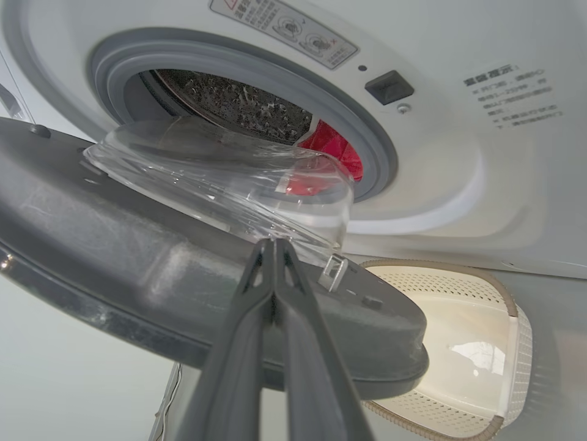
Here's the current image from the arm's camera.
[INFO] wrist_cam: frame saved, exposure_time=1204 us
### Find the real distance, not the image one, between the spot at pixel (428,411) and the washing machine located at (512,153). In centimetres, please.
45.8 centimetres

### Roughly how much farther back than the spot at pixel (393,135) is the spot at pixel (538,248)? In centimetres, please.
6.3 centimetres

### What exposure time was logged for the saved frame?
1204 us

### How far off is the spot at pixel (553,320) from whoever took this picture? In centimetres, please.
44.5 centimetres

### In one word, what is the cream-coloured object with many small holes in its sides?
Basket

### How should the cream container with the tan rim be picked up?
Grip it by its rim

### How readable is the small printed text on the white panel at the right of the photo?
It is blurry and hard to read.

